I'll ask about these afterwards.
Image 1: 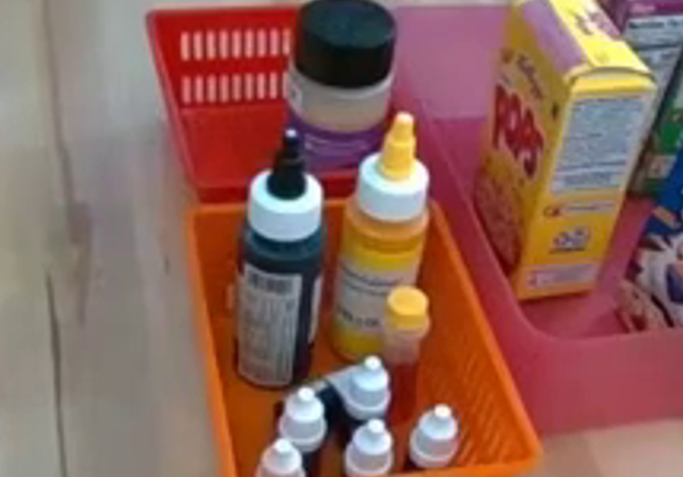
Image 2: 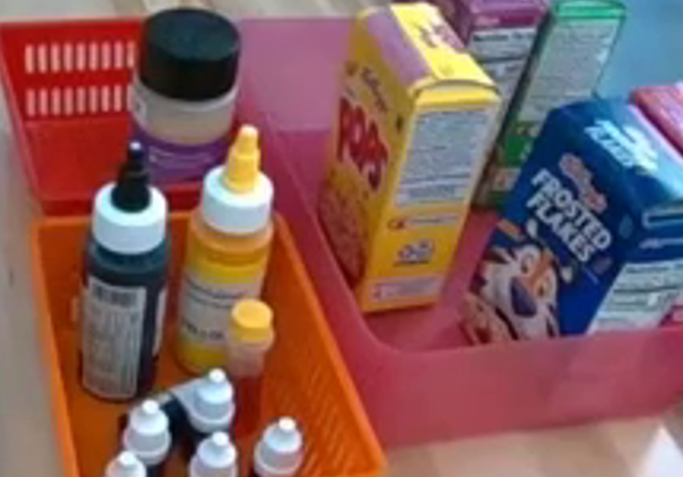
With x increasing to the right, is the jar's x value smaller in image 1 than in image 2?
no

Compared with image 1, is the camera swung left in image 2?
no

